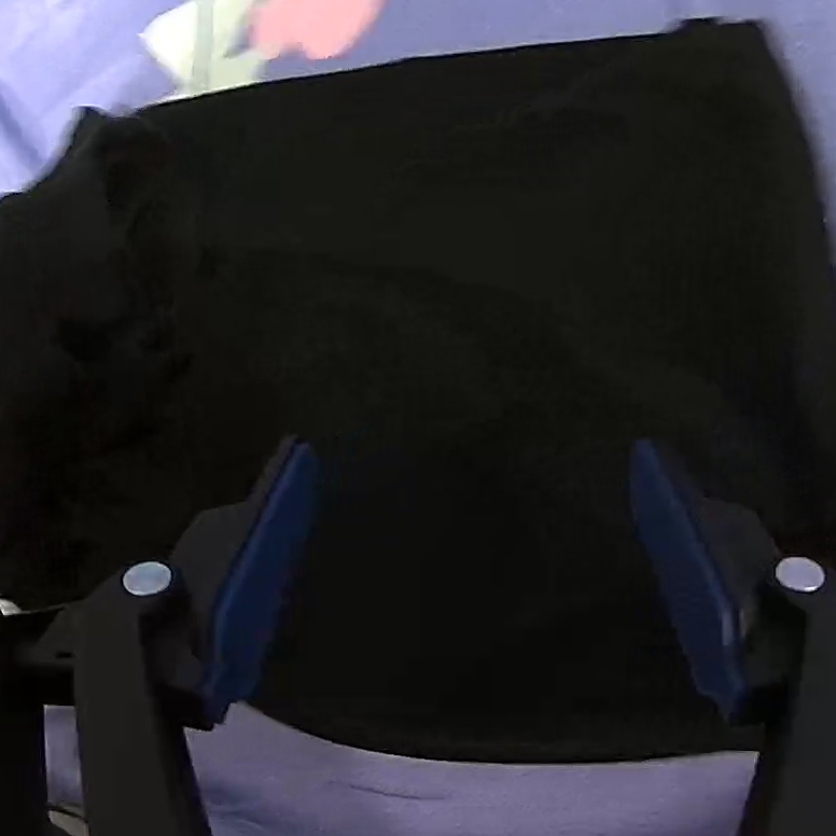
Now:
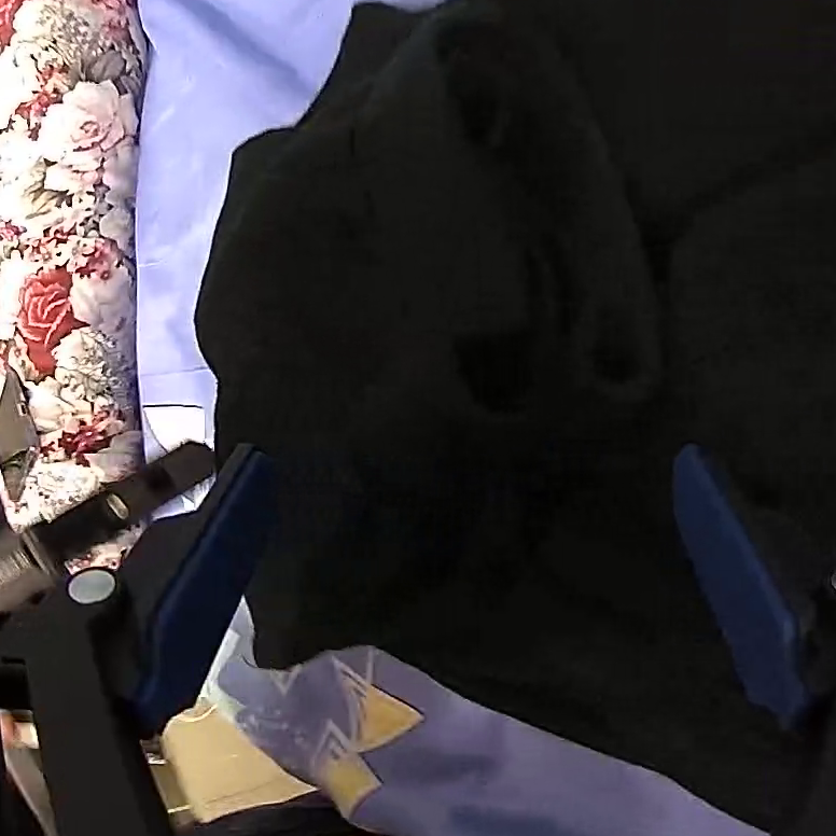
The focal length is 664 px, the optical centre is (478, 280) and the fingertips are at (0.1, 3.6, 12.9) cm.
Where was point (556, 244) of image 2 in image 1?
[152, 294]
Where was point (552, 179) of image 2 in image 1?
[156, 238]
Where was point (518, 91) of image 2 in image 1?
[159, 182]
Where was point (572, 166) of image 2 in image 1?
[170, 230]
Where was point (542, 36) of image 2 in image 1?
[173, 143]
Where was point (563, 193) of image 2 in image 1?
[162, 248]
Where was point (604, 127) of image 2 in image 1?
[196, 207]
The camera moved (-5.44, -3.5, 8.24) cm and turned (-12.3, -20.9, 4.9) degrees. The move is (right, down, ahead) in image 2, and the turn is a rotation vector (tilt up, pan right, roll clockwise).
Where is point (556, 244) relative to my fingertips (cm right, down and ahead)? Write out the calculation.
Match in image 1: (152, 294)
Lens distortion: too large to triangulate
Estimated depth ≈ 16.7 cm
Right of the camera = (x − centre x) × depth ÷ focal length = (556 − 478) × 16.7 ÷ 664 = 2.0 cm
Down from the camera = (y − centre y) × depth ÷ focal length = (244 − 280) × 16.7 ÷ 664 = -0.9 cm
Offset = (right, down, depth) − fingertips = (2.0, -0.9, 16.7) − (0.1, 3.6, 12.9) = (1.9, -4.5, 3.8) cm
Between the fingers? no
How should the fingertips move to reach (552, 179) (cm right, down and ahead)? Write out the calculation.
Match in image 1: (156, 238)
Lens distortion: too large to triangulate
Estimated depth ≈ 16.9 cm
Right of the camera = (x − centre x) × depth ÷ focal length = (552 − 478) × 16.9 ÷ 664 = 1.9 cm
Down from the camera = (y − centre y) × depth ÷ focal length = (179 − 280) × 16.9 ÷ 664 = -2.6 cm
Offset = (right, down, depth) − fingertips = (1.9, -2.6, 16.9) − (0.1, 3.6, 12.9) = (1.8, -6.2, 4.0) cm
Between the fingers? no
